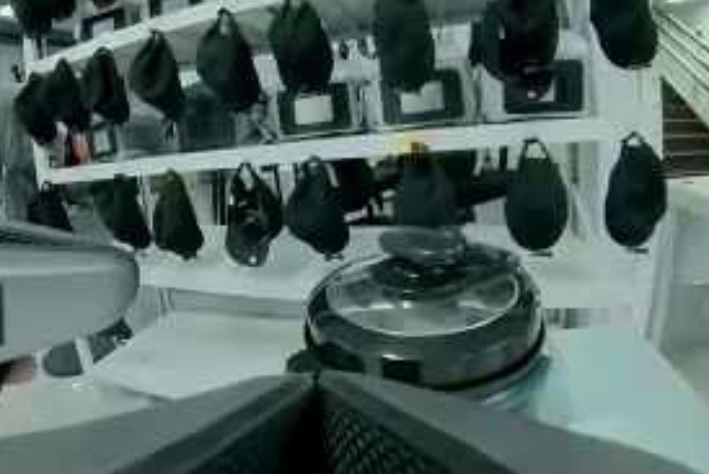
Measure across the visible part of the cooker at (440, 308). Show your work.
True span ≈ 23.4 cm
Opposite edges: (318, 286), (545, 328)
Span in pixels = sqrt((545 - 318)^2 + (328 - 286)^2) = 231 px
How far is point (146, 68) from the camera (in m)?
1.028
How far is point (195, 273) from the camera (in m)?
1.199
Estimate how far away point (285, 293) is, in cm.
109.3
